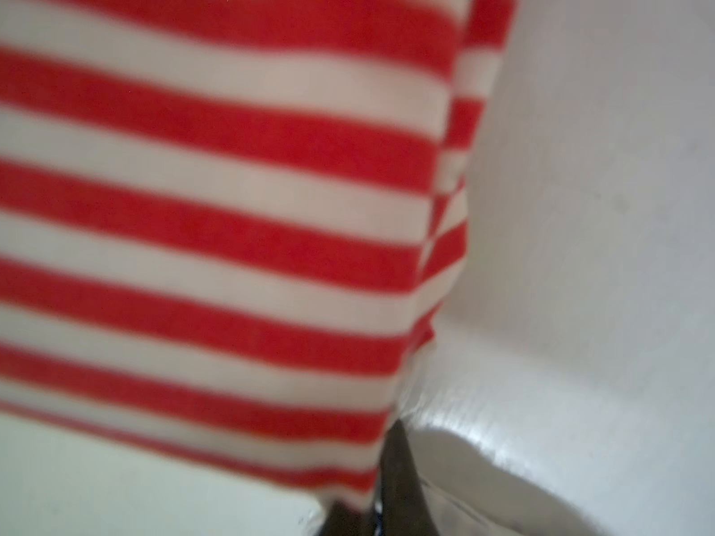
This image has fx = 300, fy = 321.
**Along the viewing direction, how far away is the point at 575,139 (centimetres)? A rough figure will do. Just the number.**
7

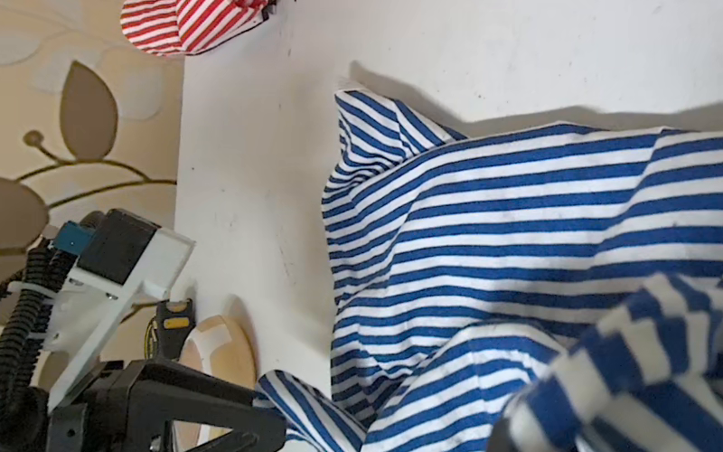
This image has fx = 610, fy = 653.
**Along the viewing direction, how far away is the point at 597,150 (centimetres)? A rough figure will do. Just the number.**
23

